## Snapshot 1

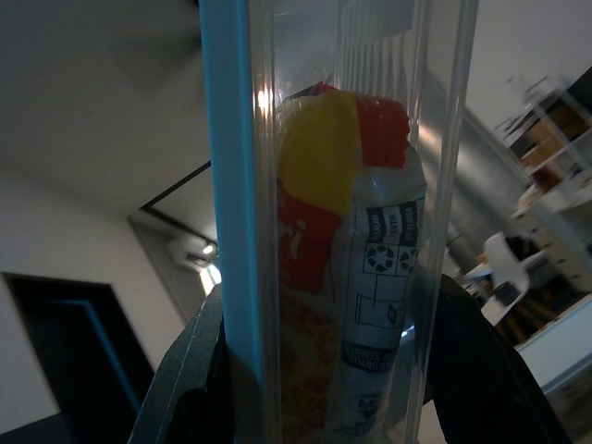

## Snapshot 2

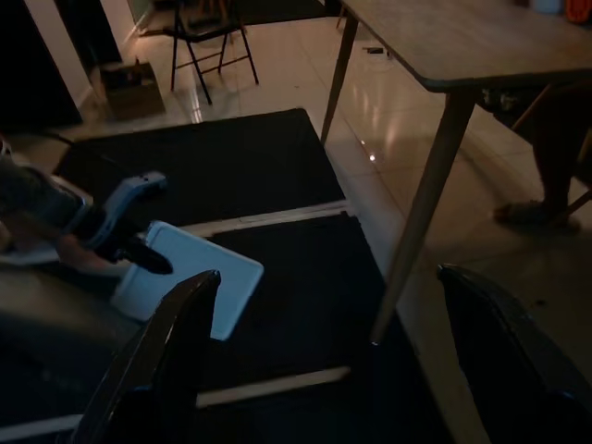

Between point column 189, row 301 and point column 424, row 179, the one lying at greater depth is point column 424, row 179.
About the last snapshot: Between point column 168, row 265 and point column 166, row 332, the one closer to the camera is point column 166, row 332.
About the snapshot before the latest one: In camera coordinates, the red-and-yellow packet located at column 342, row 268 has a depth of 7.5 cm.
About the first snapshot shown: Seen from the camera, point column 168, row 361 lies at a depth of 7.0 cm.
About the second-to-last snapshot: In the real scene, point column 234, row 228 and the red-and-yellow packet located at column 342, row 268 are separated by 2.3 cm, point to point.
